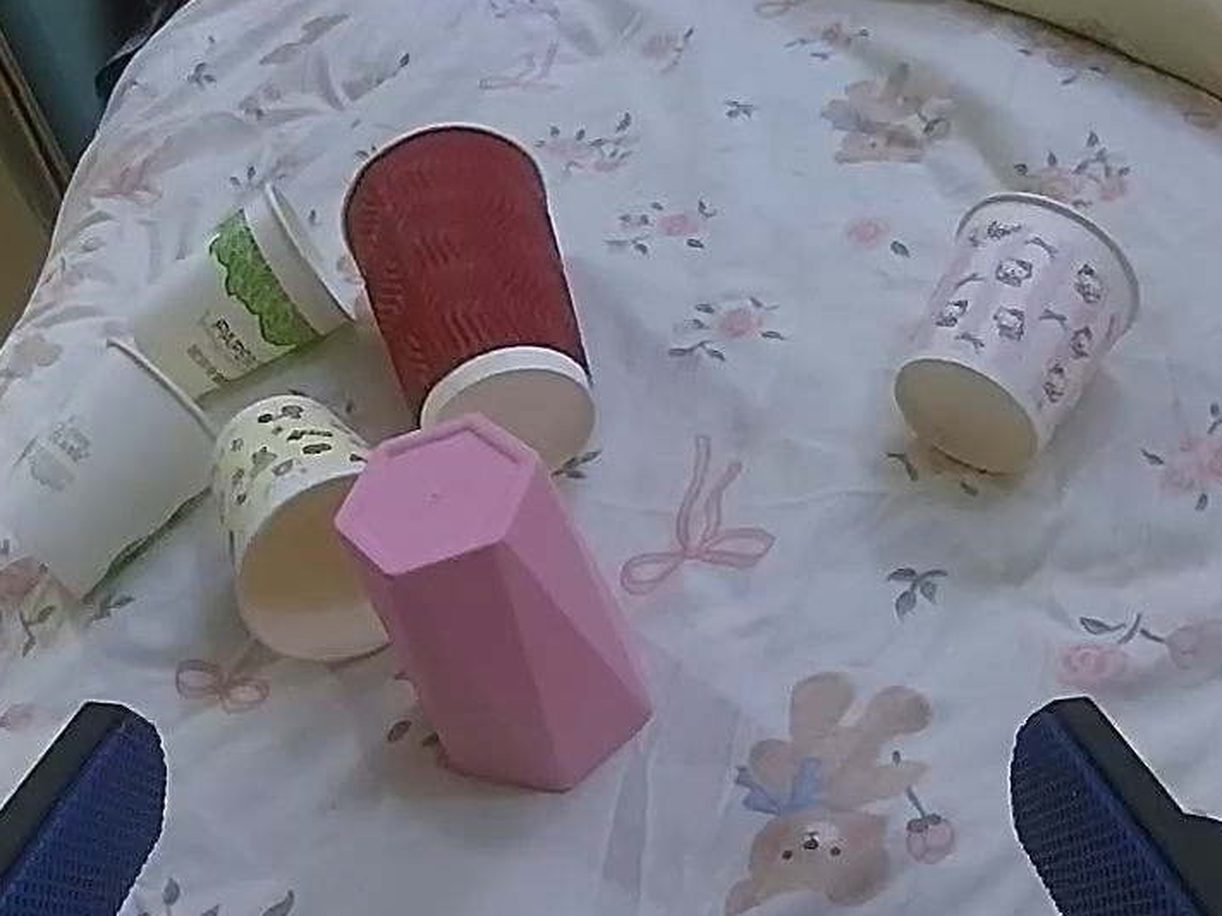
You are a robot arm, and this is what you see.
Along the camera's depth axis, the red cup @ <442, 212> relative to the faceted pink plastic cup @ <501, 616> is farther.
In this shot, the vertical image direction of the red cup @ <442, 212> with respect to the faceted pink plastic cup @ <501, 616> is up.
